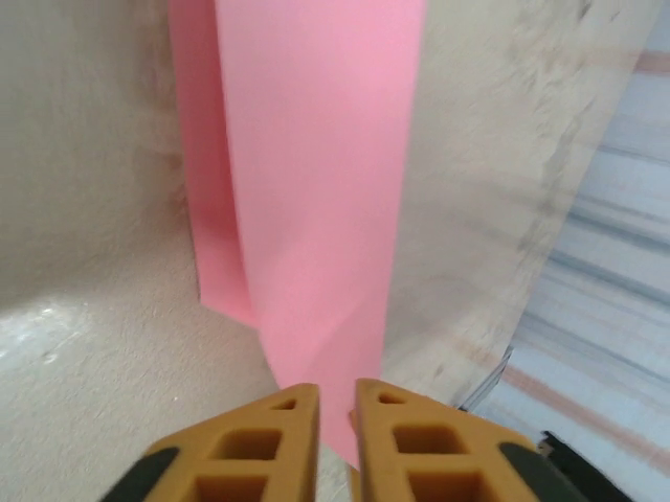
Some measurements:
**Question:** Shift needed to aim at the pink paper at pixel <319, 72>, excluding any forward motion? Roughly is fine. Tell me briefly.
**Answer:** Adjust 0 cm to the left and 7 cm up.

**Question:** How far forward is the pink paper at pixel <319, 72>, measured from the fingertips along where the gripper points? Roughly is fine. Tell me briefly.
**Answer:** The pink paper at pixel <319, 72> is 6 cm ahead.

